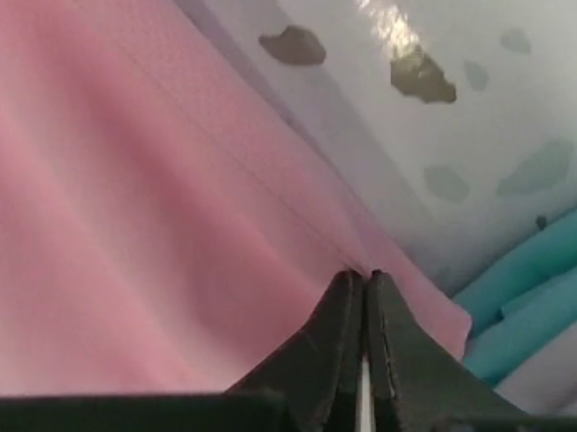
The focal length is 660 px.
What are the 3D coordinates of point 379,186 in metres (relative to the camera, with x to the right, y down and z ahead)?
(0.023, -0.007, 0.160)

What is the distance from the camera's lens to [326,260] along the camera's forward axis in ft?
0.482

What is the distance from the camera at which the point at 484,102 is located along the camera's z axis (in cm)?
15.0

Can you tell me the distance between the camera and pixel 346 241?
146 millimetres

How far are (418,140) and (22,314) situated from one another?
0.100 meters

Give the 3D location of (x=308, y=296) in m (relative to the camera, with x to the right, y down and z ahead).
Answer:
(0.005, 0.018, 0.151)

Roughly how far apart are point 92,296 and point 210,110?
0.171 feet

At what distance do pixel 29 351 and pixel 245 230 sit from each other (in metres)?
0.061

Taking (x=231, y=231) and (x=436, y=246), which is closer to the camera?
(x=231, y=231)

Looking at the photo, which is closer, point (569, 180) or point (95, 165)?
point (95, 165)

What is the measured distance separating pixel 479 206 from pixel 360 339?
0.074m

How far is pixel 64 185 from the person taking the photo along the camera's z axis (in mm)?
141

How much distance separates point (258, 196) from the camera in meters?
0.141

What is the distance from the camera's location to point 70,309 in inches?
6.16

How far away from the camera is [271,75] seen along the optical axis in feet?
0.471

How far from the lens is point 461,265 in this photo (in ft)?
0.570

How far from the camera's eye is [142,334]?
157 mm

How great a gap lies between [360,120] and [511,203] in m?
0.048

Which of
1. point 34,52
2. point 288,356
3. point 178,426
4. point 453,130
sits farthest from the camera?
point 453,130

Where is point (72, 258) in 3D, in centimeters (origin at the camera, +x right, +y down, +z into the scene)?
(-4.7, 0.9, 15.0)

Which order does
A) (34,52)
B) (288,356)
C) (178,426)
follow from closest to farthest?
(178,426) → (288,356) → (34,52)

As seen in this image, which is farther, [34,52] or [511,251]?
[511,251]

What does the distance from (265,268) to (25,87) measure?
2.38 inches
